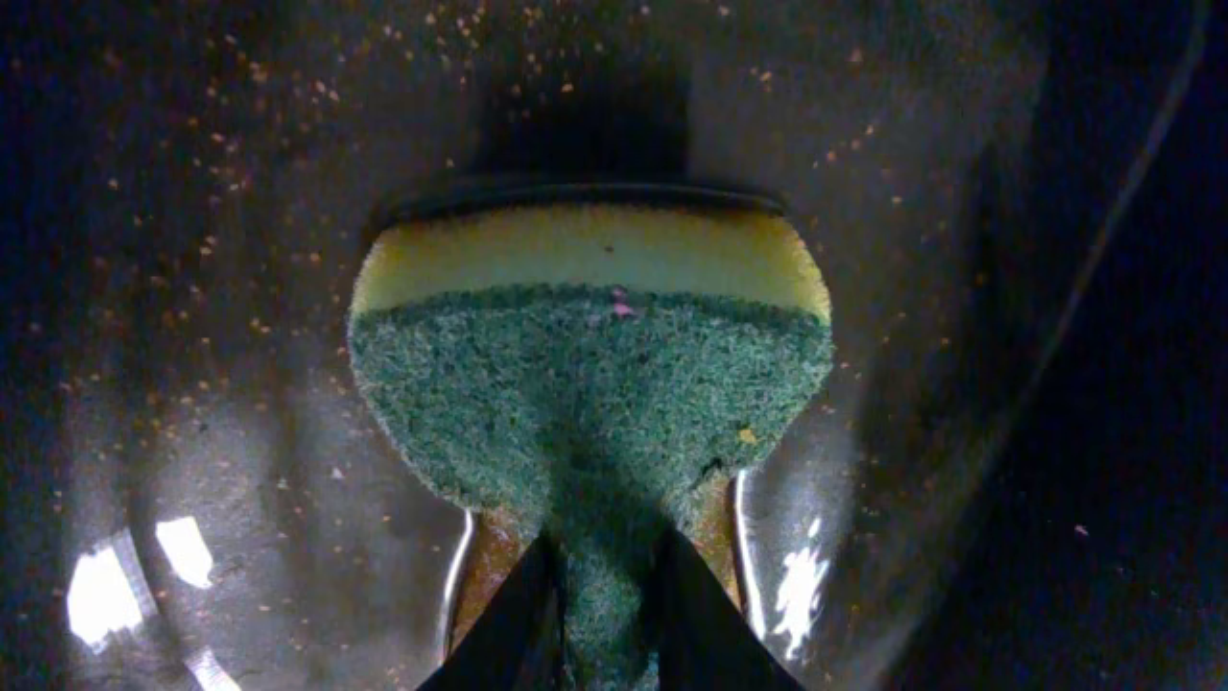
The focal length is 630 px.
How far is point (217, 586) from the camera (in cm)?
11.7
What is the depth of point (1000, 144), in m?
0.095
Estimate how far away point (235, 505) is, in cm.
11.1
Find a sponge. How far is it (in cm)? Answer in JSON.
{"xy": [590, 338], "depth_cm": 7.6}
